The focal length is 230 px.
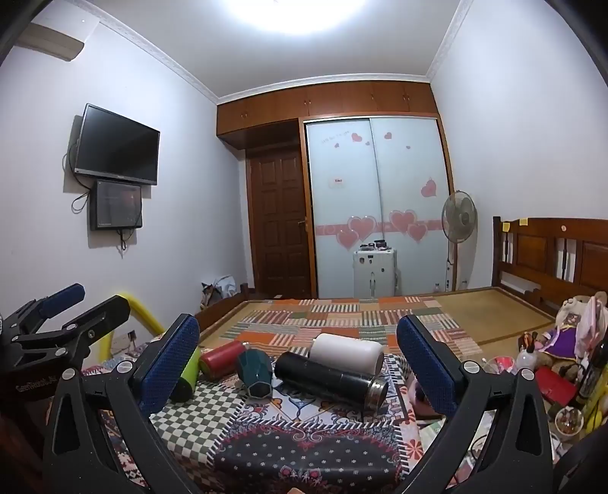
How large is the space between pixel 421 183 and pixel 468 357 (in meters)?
1.908

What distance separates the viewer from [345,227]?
7.563 ft

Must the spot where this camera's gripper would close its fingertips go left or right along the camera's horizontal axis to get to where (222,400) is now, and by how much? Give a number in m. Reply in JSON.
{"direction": "left", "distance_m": 0.139}

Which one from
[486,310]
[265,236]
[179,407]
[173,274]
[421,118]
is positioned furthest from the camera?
[265,236]

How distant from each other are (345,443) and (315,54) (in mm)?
2584

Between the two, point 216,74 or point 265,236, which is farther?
point 265,236

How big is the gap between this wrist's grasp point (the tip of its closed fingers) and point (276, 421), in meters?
0.292

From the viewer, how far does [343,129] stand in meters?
2.186

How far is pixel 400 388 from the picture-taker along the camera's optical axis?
349 mm

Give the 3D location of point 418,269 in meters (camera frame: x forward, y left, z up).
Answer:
(2.159, -1.225, -0.182)

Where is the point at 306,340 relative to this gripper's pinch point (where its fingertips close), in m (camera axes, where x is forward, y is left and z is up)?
(0.867, -0.041, -0.356)

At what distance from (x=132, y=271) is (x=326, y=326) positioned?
128.2 centimetres

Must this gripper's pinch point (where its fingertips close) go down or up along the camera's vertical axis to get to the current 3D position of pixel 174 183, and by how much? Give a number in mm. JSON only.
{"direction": "up", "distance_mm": 622}

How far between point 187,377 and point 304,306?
1.140 meters

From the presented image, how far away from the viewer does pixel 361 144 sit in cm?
216.7

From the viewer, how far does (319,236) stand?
2.376 meters

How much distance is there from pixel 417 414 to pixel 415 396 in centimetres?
3.7

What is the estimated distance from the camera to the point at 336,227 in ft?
7.630

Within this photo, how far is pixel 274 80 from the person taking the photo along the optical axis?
211.2 centimetres

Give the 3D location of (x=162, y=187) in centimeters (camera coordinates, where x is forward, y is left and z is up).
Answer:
(160.1, 107.7, 51.4)

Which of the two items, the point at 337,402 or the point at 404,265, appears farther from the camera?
the point at 404,265

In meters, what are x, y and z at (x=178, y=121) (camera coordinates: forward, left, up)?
(1.721, 1.095, 1.200)

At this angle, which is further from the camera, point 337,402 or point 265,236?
point 265,236

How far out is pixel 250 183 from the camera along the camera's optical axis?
121.22 inches

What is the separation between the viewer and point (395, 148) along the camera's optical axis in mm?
2084

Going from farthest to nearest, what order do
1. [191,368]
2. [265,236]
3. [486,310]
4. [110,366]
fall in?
[265,236]
[486,310]
[110,366]
[191,368]

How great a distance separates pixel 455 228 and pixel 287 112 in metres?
2.026
